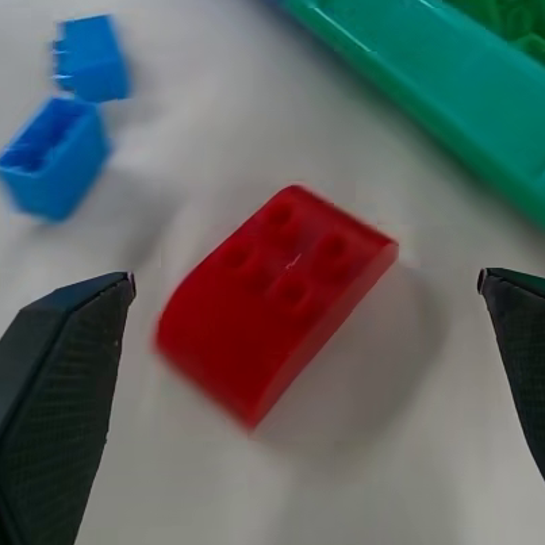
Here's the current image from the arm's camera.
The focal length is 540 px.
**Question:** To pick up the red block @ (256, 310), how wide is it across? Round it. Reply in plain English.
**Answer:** The span of the red block @ (256, 310) from edge to edge is 3 centimeters.

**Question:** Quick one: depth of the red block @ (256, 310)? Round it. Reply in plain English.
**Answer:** From the lens, the red block @ (256, 310) is about 12 centimeters away.

